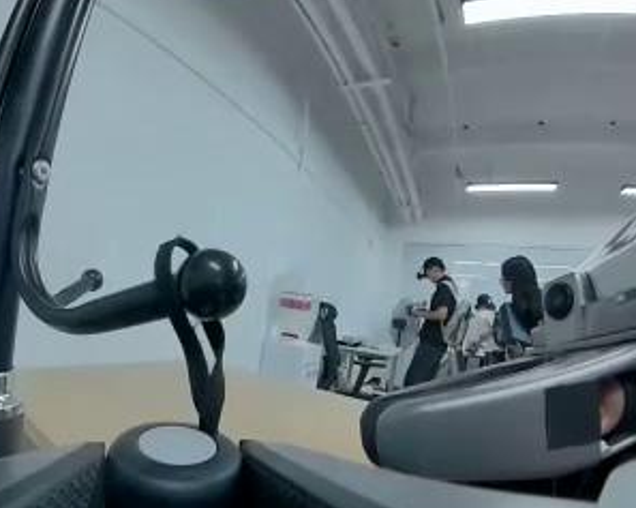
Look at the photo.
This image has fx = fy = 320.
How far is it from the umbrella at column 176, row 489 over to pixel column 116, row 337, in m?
1.24
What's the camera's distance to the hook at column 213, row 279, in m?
0.09
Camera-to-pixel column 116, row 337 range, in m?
1.04
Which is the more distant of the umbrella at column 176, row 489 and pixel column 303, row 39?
pixel column 303, row 39
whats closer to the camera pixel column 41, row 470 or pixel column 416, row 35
pixel column 41, row 470
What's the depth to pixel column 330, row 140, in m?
3.35
